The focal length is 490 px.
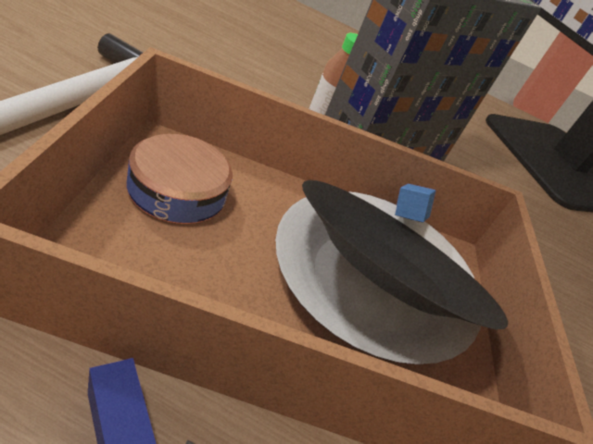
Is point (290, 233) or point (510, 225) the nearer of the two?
point (290, 233)

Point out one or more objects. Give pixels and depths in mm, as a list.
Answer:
- plate (401,258): 423 mm
- can (178,178): 389 mm
- hammer (68,90): 452 mm
- cube (415,203): 443 mm

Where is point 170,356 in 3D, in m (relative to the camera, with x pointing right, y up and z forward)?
(-0.076, -0.081, 0.295)

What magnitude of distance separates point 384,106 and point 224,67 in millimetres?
264

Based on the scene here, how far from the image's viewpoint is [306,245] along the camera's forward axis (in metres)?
0.419

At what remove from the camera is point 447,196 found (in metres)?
0.485

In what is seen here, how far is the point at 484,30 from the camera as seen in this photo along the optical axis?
1.489ft

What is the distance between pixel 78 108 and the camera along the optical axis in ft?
1.157

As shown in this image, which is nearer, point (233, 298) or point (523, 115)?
point (233, 298)

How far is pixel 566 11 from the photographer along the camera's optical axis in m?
0.743

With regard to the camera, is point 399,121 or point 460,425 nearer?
point 460,425

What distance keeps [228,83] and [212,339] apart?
0.860 feet

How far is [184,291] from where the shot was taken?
26.6cm

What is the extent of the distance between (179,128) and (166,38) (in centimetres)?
21.6

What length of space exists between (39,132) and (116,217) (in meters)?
0.124

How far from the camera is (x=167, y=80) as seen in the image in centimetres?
46.1

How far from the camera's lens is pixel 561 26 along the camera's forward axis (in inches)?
29.56

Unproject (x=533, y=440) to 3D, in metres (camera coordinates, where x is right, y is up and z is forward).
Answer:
(0.136, -0.126, 0.282)
